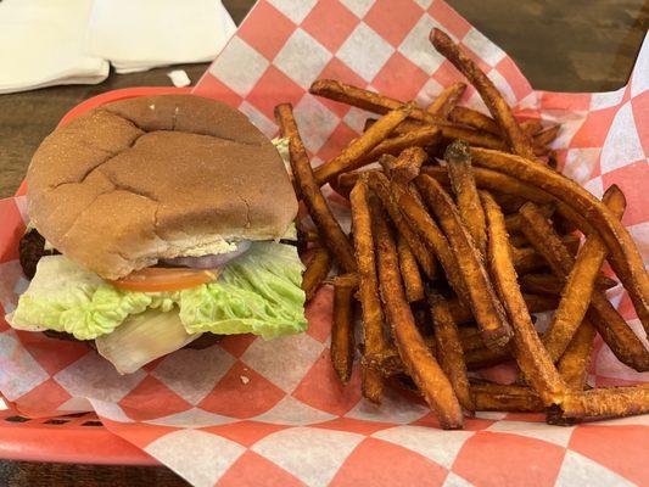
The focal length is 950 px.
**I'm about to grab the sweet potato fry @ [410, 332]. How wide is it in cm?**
0.9

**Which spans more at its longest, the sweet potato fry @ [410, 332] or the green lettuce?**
green lettuce

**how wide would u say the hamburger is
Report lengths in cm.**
11.5

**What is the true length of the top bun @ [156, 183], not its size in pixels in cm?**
11.0

